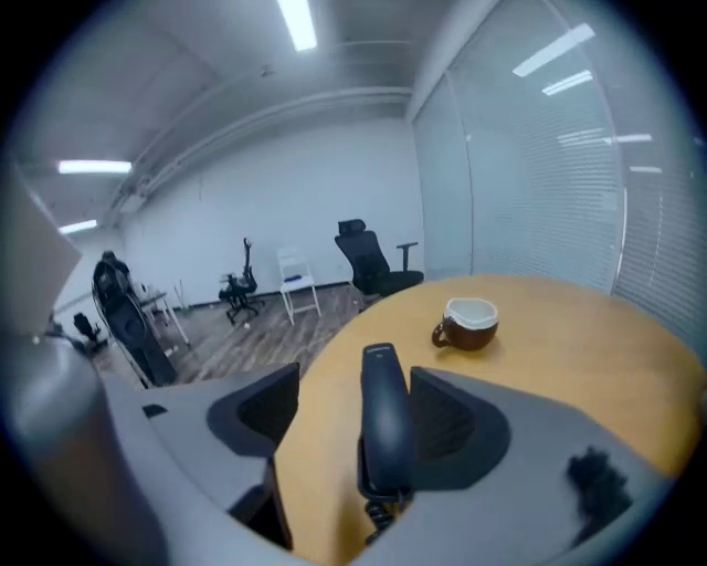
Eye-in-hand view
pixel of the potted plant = Not in view.
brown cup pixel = (x=467, y=324)
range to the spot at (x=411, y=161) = 2.02 m.
